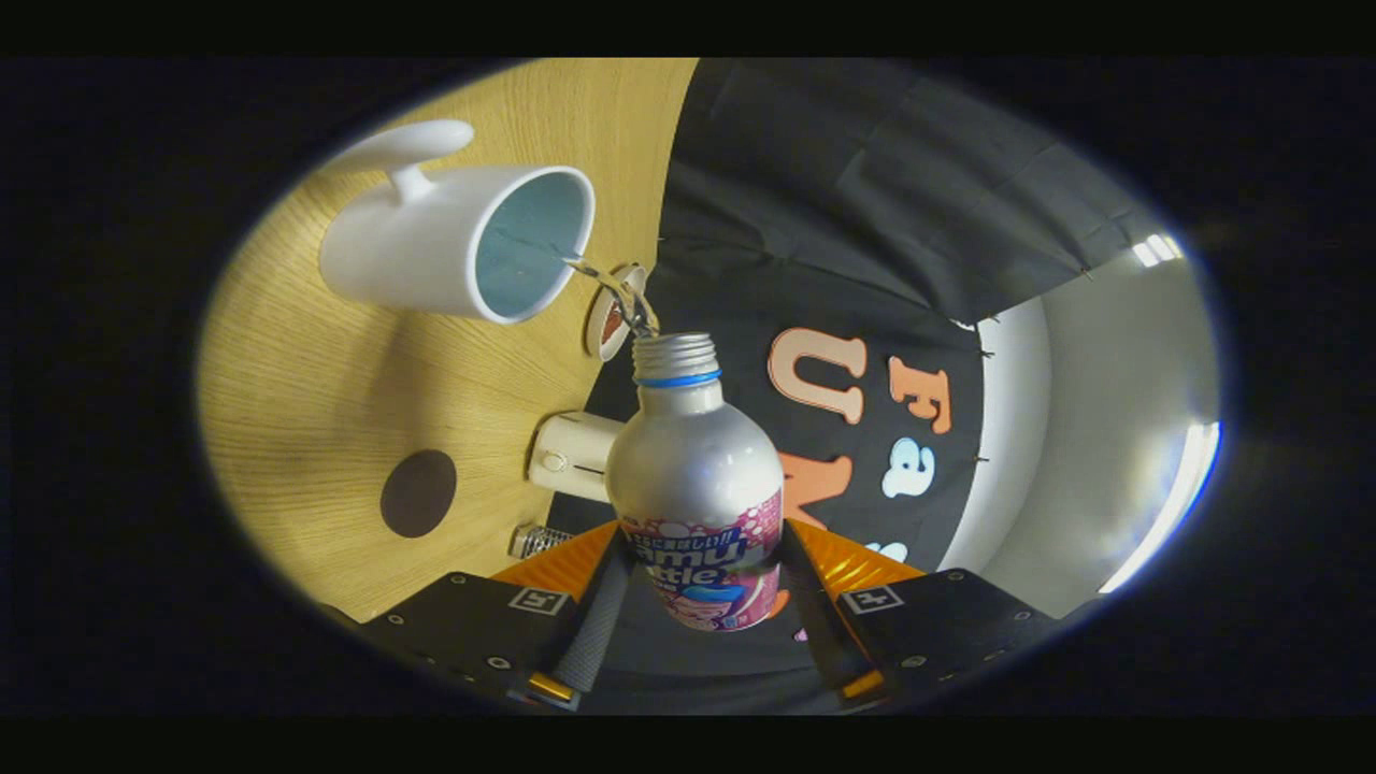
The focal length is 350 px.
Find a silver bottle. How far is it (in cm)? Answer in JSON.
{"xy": [694, 471], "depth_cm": 10.5}
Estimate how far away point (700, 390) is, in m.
0.111
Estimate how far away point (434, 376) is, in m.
0.199
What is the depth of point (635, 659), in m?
0.710
